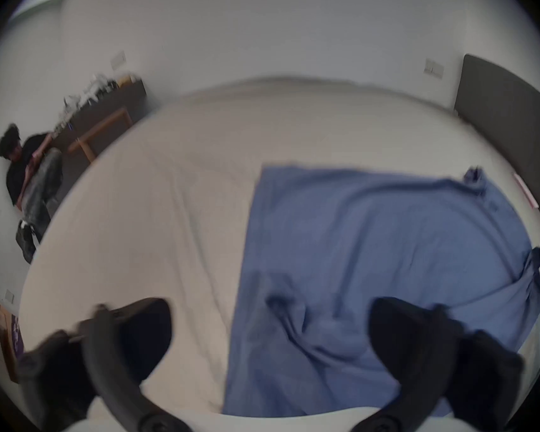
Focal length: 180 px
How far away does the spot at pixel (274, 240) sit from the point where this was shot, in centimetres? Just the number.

21.6

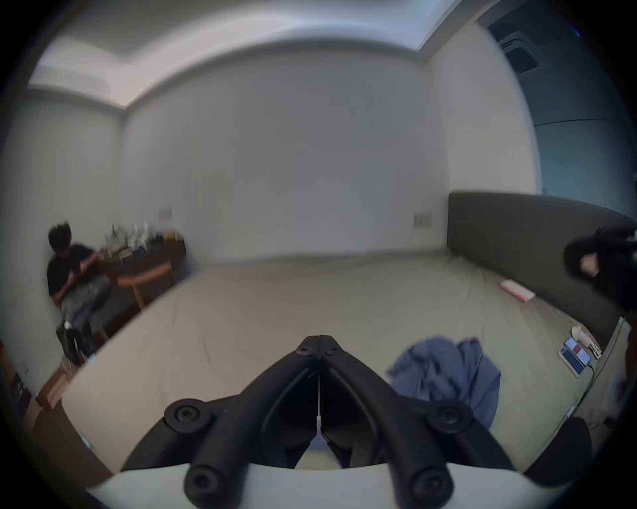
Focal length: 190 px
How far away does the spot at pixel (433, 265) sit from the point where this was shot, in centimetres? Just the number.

106.6

